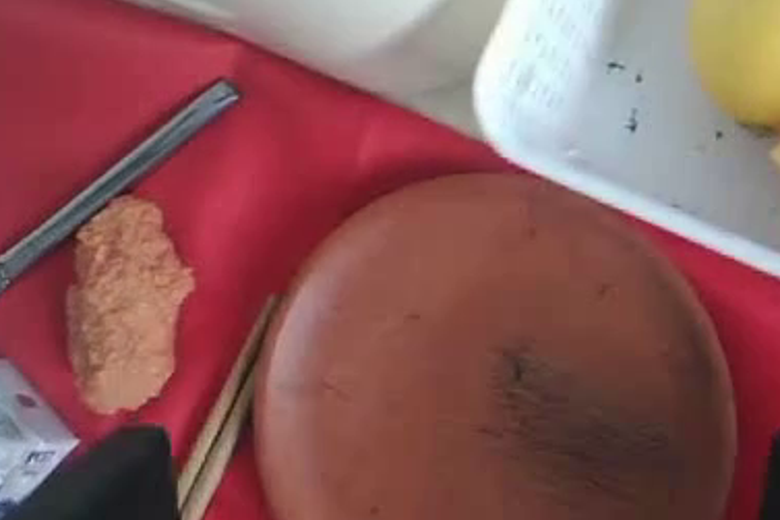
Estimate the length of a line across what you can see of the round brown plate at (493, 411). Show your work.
Physical span ≈ 14.9 cm
Edge pixels: (255, 419), (735, 419)
Span in the image = 735 − 255 = 480 px
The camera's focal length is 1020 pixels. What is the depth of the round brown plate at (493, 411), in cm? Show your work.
Depth = focal length × physical span / span in the image = 1020 × 14.9 / 480 = 31.7 cm
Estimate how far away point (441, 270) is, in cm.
32.5
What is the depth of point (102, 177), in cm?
36.8
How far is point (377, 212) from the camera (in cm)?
32.7
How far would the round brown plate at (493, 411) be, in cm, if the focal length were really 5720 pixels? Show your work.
Depth = focal length × physical span / span in the image = 5720 × 14.9 / 480 = 177.6 cm
